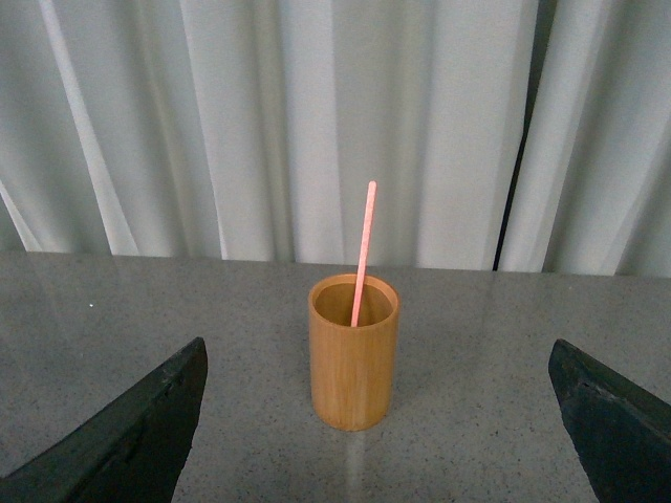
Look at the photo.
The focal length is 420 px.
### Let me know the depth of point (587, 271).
Its depth is about 25.6 in.

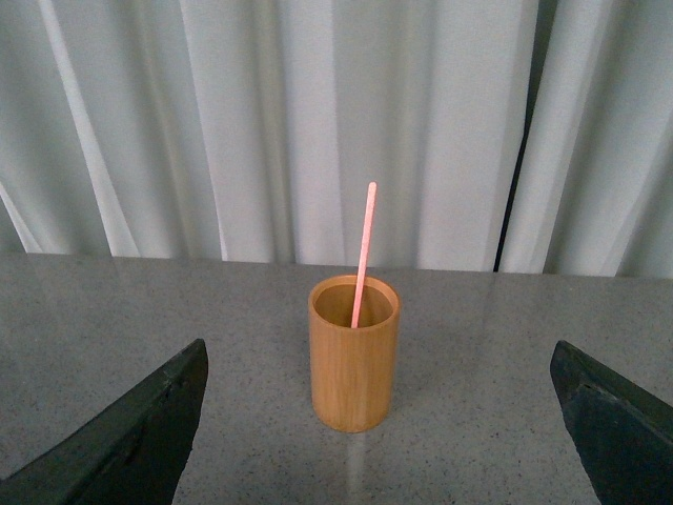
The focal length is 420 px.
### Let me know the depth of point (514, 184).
Its depth is about 24.2 in.

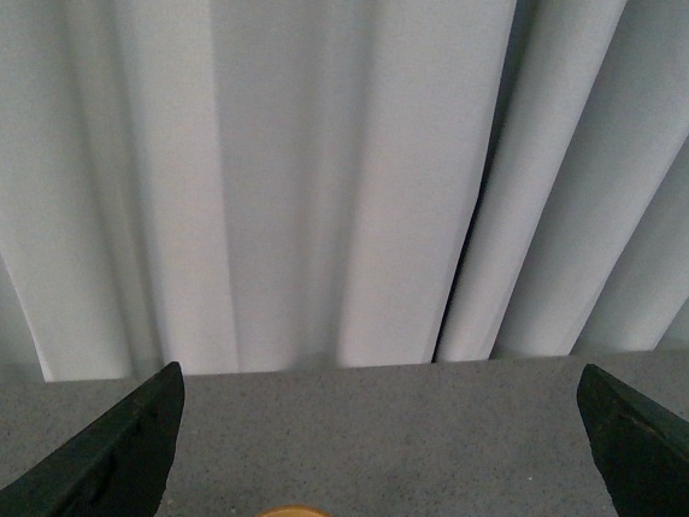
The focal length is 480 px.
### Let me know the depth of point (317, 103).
Its depth is about 16.0 in.

